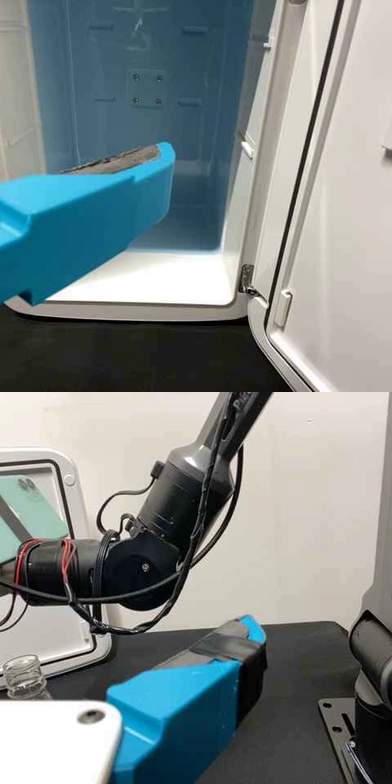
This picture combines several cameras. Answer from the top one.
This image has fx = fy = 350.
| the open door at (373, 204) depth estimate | 0.229m |
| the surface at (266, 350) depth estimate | 0.330m |
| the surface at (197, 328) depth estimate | 0.369m |
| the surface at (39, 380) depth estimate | 0.305m |
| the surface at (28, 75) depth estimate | 0.306m |
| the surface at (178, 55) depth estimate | 0.402m |
